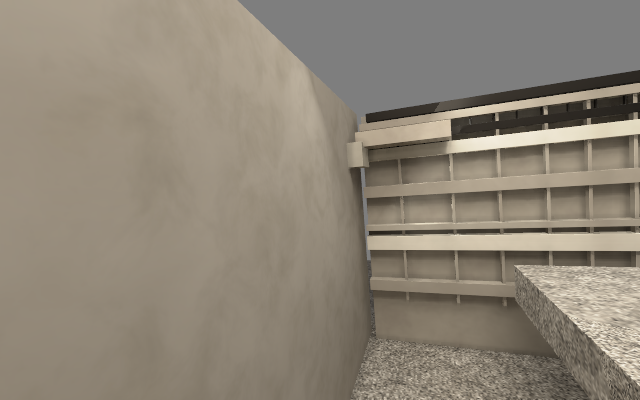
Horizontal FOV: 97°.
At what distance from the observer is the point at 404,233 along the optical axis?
199.4 cm

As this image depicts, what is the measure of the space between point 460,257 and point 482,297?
0.301m

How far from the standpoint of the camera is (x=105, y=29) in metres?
0.440

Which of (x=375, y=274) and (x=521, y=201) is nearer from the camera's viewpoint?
(x=521, y=201)

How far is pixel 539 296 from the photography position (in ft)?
4.017

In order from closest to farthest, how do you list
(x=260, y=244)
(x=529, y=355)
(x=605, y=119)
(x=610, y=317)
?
(x=260, y=244)
(x=610, y=317)
(x=605, y=119)
(x=529, y=355)

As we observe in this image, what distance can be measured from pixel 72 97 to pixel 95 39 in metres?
0.104

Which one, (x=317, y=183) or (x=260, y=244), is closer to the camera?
(x=260, y=244)

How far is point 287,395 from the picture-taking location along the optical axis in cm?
92.0

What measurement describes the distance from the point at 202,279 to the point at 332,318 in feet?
3.096

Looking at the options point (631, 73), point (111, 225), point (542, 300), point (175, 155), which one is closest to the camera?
point (111, 225)

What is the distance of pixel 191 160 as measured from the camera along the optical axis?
0.590 m

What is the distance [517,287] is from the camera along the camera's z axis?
1.518 meters

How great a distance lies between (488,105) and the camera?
1.745m

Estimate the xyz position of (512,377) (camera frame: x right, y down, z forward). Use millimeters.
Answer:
(1138, 1049, 1671)

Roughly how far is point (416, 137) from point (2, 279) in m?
1.785

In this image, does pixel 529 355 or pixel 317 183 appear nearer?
pixel 317 183

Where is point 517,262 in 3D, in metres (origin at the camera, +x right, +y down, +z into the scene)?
(1.283, 0.406, 1.837)

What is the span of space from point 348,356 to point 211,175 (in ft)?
4.669

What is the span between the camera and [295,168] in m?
1.077

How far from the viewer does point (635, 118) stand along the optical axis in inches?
60.47

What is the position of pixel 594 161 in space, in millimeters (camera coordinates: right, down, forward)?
(1616, -227, 1664)

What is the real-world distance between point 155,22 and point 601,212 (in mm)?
2316
